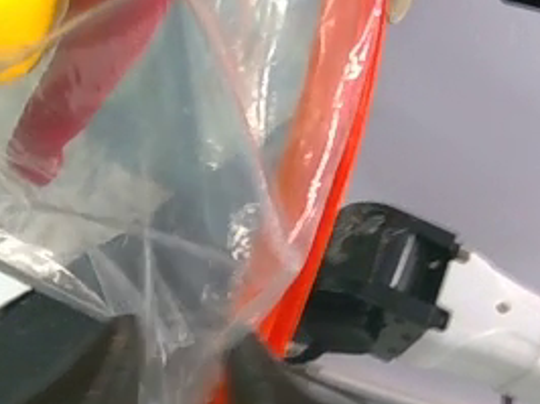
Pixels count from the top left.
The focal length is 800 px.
> Is the spot at pixel [161, 352] nearer the camera than the spot at pixel [380, 191], or is it the reverse?
The spot at pixel [161, 352]
> Is the spot at pixel [384, 309] nearer the camera than the spot at pixel [350, 1], or is it the reverse?
The spot at pixel [350, 1]
> Give the depth of the spot at pixel [390, 139] relative to the camera.
About 76.1 centimetres
> Depth reading at the spot at pixel [465, 27]?
About 70.4 centimetres
> How far is the spot at pixel [532, 112] from me, looking through this camera?
About 71.0 centimetres
